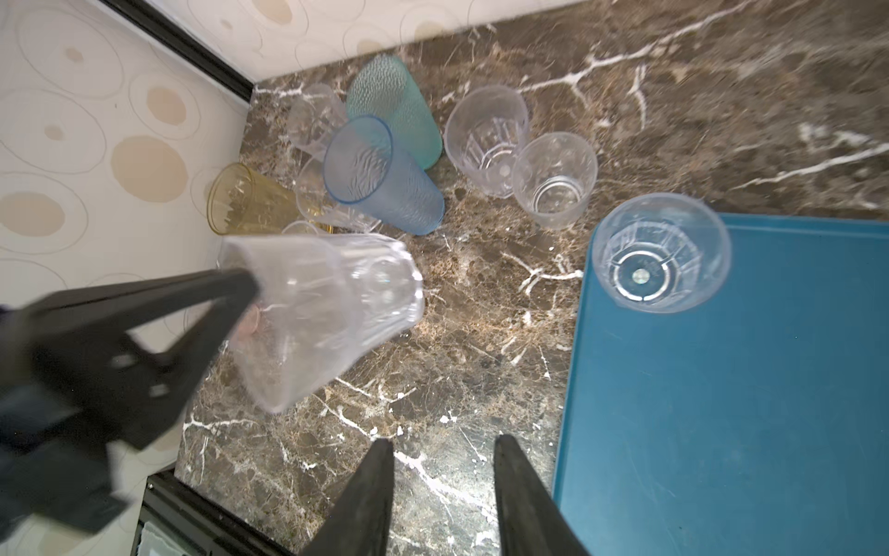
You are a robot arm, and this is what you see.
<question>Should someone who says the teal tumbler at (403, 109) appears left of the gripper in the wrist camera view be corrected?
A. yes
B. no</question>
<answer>B.</answer>
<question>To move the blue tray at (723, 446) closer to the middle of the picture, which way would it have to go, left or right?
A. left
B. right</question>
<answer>A.</answer>
